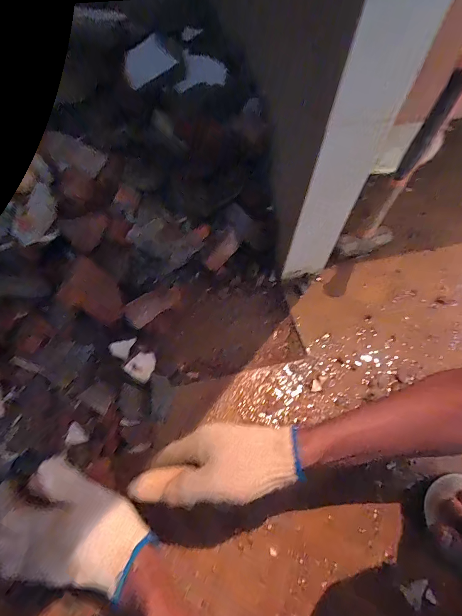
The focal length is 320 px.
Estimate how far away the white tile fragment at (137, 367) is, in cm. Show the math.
Edge pixels: (153, 353), (131, 378)
Real size ≈ 5.3 cm
Apparent size = √((153 − 131)² + (378 − 353)²) = 33 px
Distance = focal length × real size ÷ apparent size = 320 × 5.3 ÷ 33 = 51.4 cm
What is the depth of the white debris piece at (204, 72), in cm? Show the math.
Edge pixels: (176, 83), (225, 83)
Real size ≈ 7.3 cm
Apparent size = 225 − 176 = 49 px
Distance = focal length × real size ÷ apparent size = 320 × 7.3 ÷ 49 = 47.7 cm
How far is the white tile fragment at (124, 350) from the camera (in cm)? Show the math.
Edge pixels: (109, 353), (136, 337)
Real size ≈ 5.0 cm
Apparent size = √((136 − 109)² + (353 − 337)²) = 31 px
Distance = focal length × real size ÷ apparent size = 320 × 5.0 ÷ 31 = 51.6 cm
